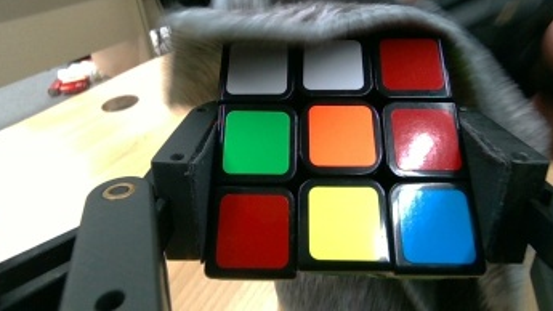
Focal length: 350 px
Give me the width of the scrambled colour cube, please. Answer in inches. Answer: 2.4
